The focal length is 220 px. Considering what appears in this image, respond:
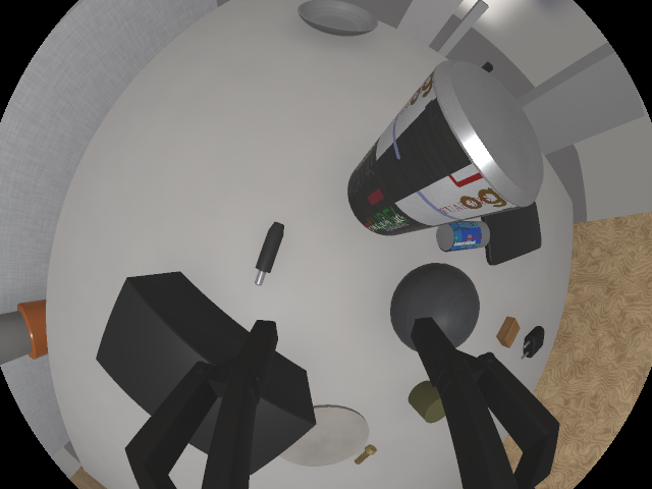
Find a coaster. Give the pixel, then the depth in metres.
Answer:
(329, 437), 0.147 metres

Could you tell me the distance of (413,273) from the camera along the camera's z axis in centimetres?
13.7

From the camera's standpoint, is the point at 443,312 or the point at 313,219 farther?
the point at 313,219

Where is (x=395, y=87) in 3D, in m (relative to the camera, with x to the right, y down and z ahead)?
(0.076, -0.172, 0.184)

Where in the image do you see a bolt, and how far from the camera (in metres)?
[366, 453], 0.147 metres

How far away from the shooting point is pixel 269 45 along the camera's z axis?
0.164 meters

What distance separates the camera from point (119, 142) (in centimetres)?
13.2

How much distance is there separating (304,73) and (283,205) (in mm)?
141

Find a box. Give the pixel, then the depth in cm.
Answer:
(186, 333), 8.7 cm

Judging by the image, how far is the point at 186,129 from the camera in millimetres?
147

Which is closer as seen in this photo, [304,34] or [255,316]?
[255,316]

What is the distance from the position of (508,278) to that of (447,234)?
0.445 ft

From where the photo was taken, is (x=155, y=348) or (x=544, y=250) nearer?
(x=155, y=348)

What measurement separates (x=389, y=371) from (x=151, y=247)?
23.0 cm

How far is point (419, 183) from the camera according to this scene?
79mm

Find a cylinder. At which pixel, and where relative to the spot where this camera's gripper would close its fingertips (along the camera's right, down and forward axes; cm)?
(427, 401), offset (8.0, 9.8, 4.6)

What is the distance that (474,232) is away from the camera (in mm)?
157

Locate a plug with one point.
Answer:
(269, 251)

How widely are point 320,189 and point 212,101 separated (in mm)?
137

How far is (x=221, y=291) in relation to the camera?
146mm

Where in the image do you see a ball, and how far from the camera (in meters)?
[436,301], 0.111 meters

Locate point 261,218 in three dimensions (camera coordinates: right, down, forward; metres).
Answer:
(-0.048, -0.019, 0.155)

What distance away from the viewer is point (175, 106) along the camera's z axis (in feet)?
0.476
